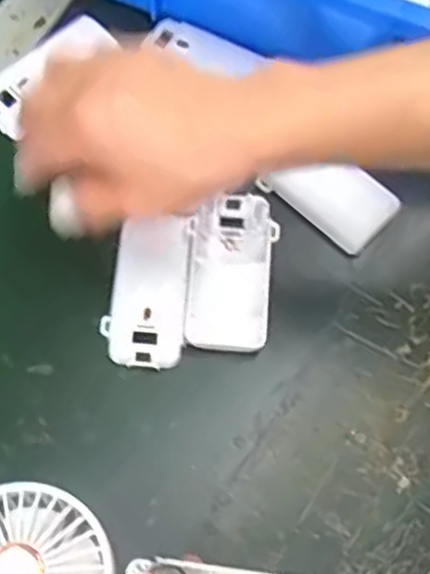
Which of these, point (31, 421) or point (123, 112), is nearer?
point (123, 112)

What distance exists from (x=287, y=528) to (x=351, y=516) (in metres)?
0.04

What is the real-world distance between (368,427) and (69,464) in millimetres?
165

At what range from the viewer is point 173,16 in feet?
1.57

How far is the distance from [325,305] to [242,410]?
7.9 cm

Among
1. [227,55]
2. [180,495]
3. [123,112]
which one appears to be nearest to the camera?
[123,112]

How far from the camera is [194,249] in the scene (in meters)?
0.41

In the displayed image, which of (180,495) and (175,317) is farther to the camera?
(175,317)

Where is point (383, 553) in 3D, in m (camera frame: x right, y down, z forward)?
(0.089, 0.140, 0.352)

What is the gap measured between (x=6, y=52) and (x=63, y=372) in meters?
0.23

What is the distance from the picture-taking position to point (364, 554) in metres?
0.35

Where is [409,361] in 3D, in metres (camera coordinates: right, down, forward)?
(0.109, 0.044, 0.400)

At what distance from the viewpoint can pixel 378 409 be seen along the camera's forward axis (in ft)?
1.27

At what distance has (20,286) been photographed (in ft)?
1.35

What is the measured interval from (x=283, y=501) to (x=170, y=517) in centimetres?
6.1

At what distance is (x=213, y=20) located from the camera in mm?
467

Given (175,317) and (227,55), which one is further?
(227,55)

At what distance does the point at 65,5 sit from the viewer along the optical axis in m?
0.51

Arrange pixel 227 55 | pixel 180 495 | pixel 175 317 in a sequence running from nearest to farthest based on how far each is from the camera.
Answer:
1. pixel 180 495
2. pixel 175 317
3. pixel 227 55

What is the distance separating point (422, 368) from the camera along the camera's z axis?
39.8 cm

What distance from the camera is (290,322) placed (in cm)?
40.2

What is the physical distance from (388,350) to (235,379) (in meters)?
0.09

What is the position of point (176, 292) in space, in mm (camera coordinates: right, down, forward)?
(-22, 5, 395)
